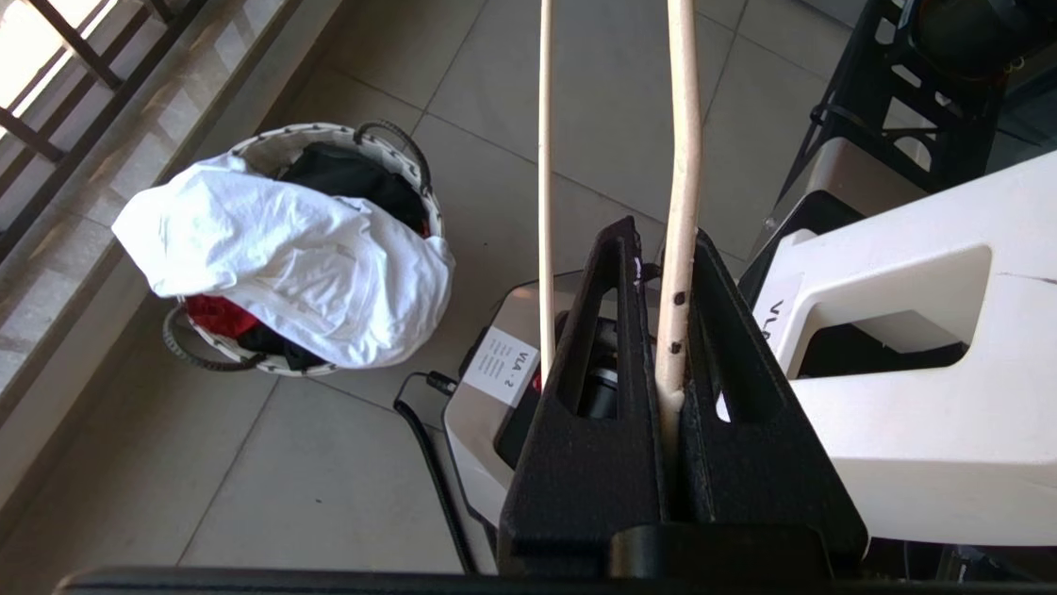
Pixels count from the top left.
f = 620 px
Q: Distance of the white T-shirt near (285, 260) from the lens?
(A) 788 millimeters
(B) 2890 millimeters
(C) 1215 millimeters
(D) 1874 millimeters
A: A
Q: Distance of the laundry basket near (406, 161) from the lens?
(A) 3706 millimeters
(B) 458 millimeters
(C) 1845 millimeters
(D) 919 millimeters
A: D
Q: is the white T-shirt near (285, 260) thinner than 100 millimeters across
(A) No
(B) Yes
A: A
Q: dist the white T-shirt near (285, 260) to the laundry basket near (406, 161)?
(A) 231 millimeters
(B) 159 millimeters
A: A
